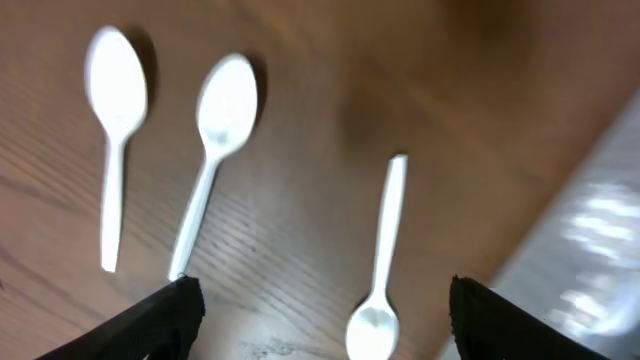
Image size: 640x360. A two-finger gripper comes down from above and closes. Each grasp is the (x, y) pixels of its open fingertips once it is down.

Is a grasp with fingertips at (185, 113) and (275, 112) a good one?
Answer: Yes

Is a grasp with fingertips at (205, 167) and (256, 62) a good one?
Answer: No

